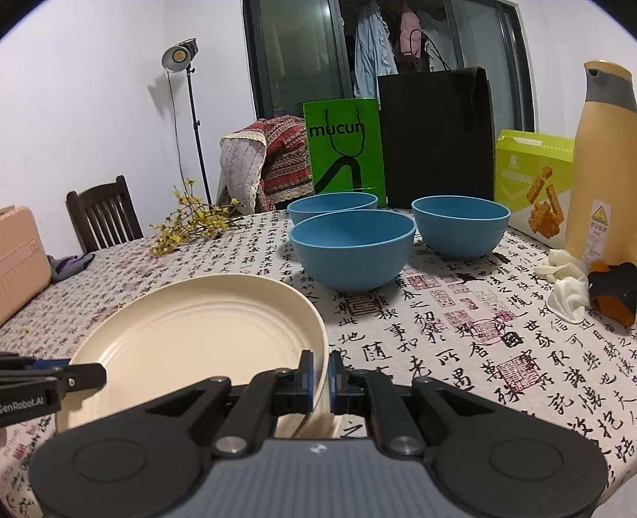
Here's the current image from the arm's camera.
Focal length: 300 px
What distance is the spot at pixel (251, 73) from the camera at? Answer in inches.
66.7 inches
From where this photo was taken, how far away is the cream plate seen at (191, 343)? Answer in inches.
8.1 inches
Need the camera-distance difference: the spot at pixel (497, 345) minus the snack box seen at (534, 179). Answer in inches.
-6.8 inches
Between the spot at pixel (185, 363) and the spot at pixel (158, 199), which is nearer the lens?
the spot at pixel (185, 363)
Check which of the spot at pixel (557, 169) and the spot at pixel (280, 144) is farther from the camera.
the spot at pixel (280, 144)
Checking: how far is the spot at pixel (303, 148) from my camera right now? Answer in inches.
46.4 inches
